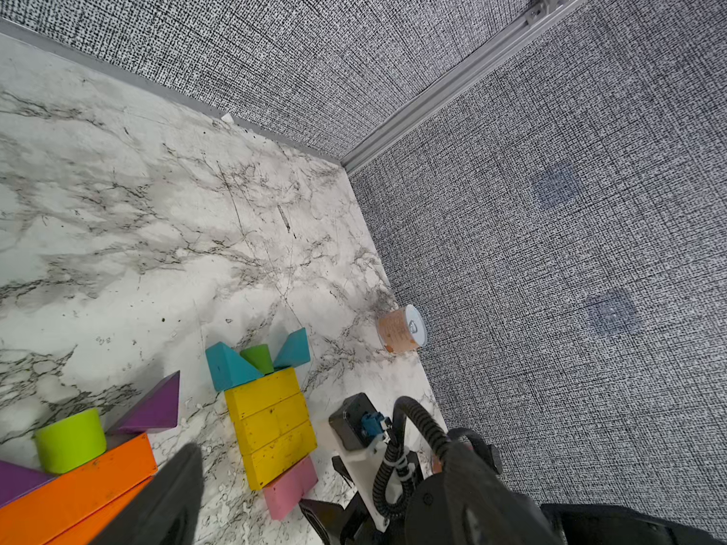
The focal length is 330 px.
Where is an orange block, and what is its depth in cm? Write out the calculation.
Location: (45, 513)
Opposite edges: (58, 477), (81, 520)
Span in pixels = √((81 - 58)² + (520 - 477)²) = 49 px
Physical span ≈ 2.8 cm
Distance = focal length · physical span / span in pixels = 330 · 2.8 / 49 = 18.9 cm
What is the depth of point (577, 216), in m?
0.562
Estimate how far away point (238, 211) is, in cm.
42.6
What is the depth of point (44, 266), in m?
0.242
